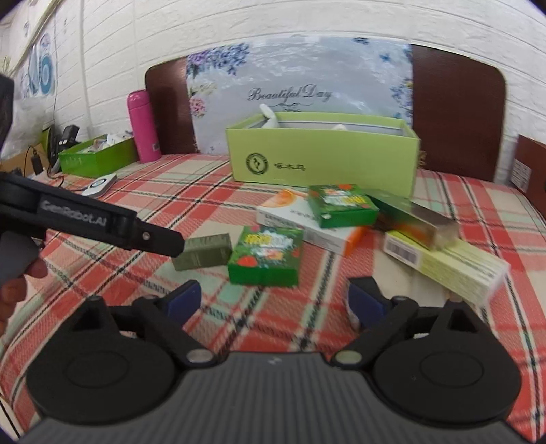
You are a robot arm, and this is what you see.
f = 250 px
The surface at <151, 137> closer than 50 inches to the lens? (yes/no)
yes
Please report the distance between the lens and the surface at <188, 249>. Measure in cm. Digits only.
23.2
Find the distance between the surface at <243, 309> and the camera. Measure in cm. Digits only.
19.4
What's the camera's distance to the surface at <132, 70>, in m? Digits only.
0.572
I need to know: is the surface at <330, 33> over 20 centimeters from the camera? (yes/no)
yes
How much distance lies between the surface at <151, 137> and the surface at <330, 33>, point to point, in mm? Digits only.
496
